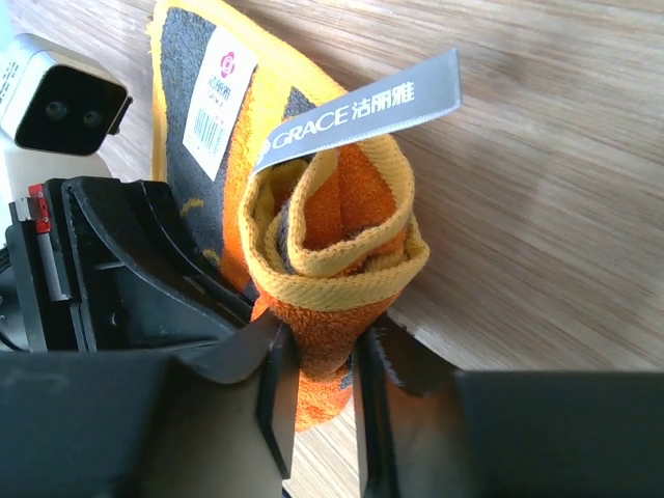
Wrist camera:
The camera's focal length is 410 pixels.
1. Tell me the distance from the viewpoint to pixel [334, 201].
10.7 cm
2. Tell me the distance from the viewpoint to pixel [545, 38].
8.4 cm
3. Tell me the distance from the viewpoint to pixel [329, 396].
13.3 cm
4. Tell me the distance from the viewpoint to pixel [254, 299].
17.5 cm
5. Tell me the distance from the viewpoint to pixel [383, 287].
9.5 cm
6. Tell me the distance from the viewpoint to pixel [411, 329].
14.0 cm
